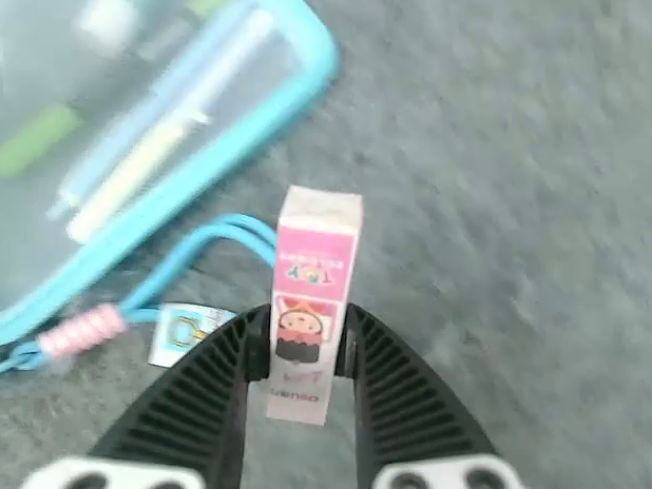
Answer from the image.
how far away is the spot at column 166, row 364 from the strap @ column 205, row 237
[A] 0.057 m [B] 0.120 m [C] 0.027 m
A
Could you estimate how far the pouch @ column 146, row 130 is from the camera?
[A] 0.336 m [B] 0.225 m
B
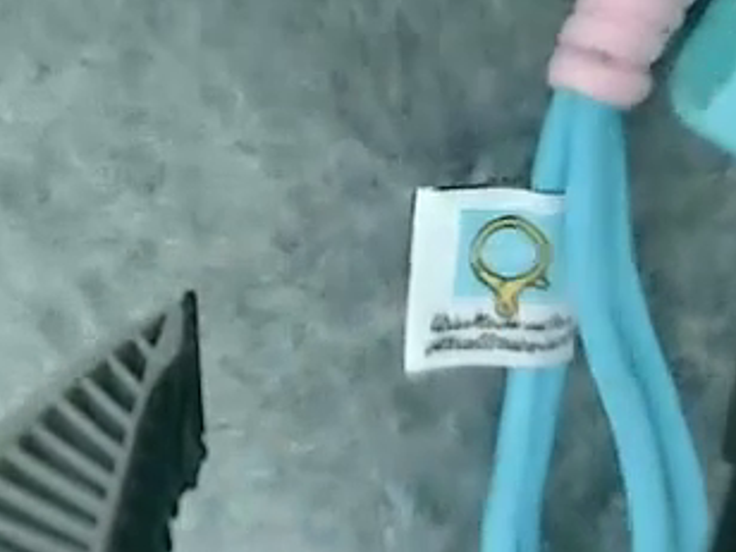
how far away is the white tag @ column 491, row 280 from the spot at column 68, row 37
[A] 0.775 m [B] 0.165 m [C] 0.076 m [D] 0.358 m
C
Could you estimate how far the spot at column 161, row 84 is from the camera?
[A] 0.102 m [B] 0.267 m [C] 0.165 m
C
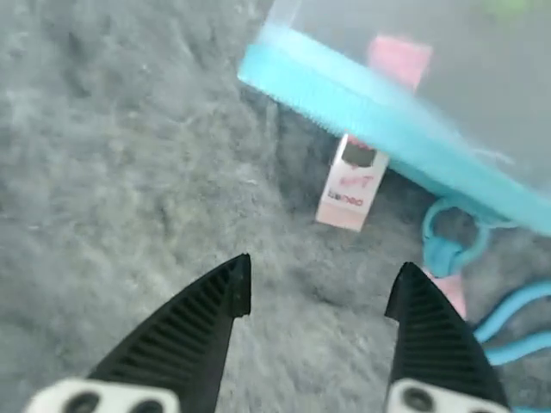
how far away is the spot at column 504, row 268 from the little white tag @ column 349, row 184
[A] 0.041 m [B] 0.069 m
B
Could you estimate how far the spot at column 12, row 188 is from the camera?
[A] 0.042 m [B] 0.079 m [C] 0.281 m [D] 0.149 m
D
